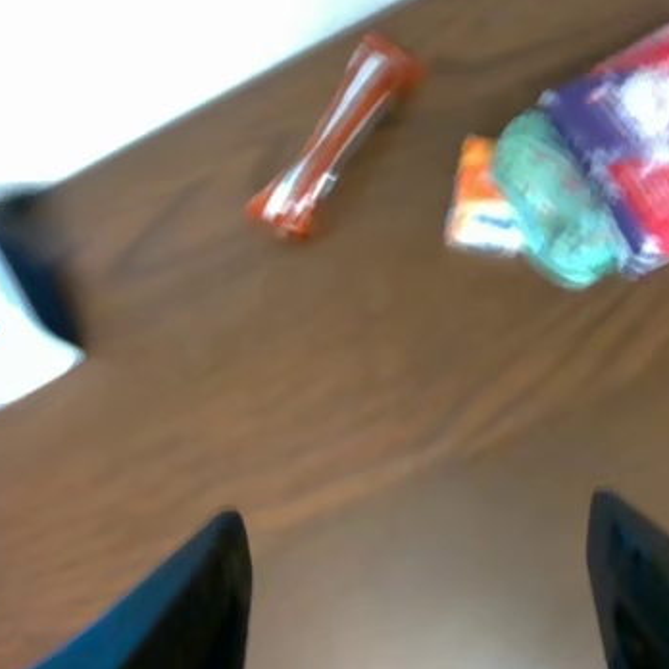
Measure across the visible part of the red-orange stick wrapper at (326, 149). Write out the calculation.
Physical size ≈ 16.8 cm
Endpoints: (273, 227), (397, 49)
Apparent size = √((397 − 273)² + (227 − 49)²) = 217 px
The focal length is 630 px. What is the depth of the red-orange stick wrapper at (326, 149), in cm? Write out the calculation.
Depth = focal length × physical size ÷ apparent size = 630 × 16.8 ÷ 217 = 48.8 cm
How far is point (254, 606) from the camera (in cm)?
42.8
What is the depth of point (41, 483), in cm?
48.1
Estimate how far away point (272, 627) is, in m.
0.423
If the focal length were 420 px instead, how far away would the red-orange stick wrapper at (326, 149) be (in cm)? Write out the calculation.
Depth = focal length × physical size ÷ apparent size = 420 × 16.8 ÷ 217 = 32.5 cm
